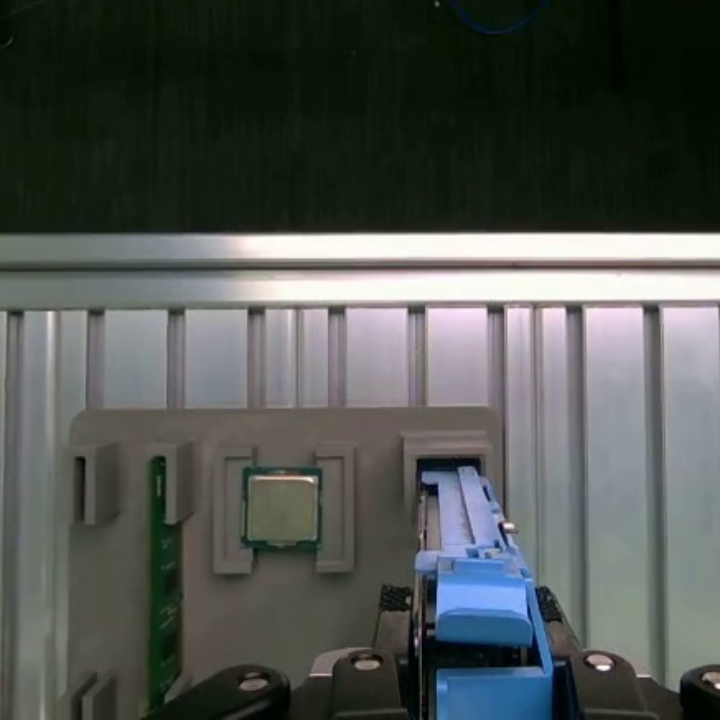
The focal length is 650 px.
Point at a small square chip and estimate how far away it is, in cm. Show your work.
Location: (280, 496)
Opposite edges: (281, 468), (281, 547)
Span in pixels = 547 - 468 = 79 px
True span: about 3.6 cm
Depth = focal length * true span / span in pixels = 650 * 3.6 / 79 = 29.6 cm
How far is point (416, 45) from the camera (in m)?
1.17
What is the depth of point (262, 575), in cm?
30.7
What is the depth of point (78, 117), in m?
1.15
